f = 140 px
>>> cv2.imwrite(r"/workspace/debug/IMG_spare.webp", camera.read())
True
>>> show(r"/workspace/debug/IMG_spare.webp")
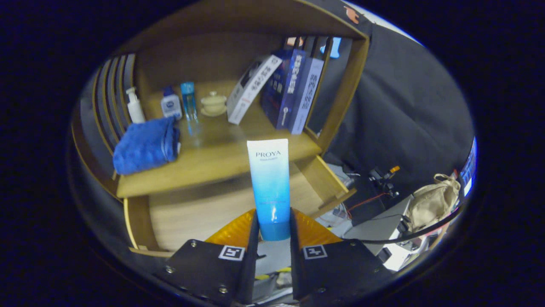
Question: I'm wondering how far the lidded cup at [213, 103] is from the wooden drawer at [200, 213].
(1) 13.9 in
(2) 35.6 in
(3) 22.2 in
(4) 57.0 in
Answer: 1

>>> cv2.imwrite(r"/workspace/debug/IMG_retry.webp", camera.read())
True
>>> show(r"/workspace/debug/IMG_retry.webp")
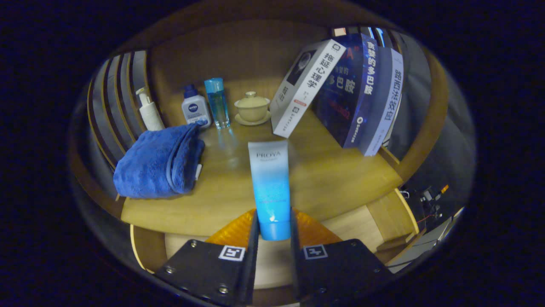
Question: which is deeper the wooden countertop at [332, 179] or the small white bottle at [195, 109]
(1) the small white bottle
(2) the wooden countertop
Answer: 1

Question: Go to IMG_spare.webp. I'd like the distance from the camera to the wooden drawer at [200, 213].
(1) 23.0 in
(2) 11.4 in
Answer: 2

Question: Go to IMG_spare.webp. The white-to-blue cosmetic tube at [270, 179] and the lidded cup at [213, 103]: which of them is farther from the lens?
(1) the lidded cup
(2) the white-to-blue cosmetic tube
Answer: 1

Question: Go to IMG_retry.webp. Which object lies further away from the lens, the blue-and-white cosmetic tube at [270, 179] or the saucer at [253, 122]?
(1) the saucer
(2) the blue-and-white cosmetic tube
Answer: 1

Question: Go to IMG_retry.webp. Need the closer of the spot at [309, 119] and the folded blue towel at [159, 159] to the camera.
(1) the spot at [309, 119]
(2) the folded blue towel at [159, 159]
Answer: 2

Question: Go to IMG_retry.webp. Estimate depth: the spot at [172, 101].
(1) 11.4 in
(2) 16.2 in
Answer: 1

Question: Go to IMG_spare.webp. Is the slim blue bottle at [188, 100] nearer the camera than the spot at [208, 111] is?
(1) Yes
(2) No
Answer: 1

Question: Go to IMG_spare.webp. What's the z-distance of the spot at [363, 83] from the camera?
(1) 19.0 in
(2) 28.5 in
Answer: 2

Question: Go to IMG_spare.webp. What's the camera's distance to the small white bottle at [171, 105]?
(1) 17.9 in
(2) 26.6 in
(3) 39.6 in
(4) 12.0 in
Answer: 4

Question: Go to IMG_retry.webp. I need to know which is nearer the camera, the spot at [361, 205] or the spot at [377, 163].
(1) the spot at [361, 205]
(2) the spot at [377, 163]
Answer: 1

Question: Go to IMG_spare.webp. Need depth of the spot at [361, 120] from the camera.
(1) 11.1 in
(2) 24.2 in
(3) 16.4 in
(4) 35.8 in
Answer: 4

